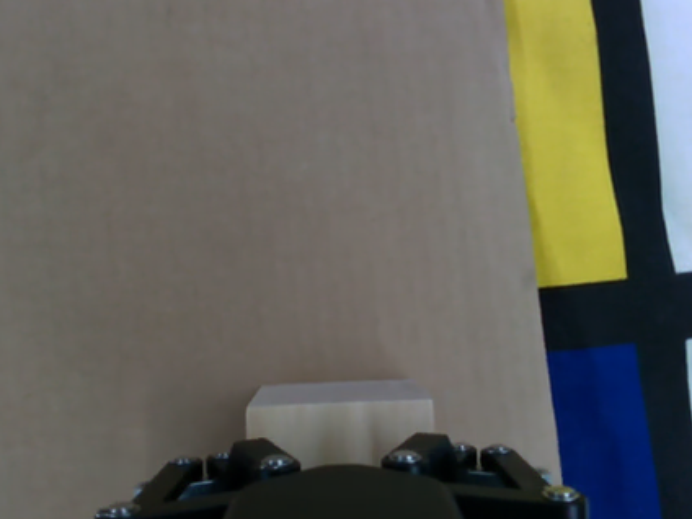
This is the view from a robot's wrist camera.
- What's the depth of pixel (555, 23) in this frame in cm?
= 31.4
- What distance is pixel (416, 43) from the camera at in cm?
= 30.6
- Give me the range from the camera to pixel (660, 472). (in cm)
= 30.5
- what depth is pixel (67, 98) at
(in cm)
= 29.8
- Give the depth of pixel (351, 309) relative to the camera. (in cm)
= 29.7
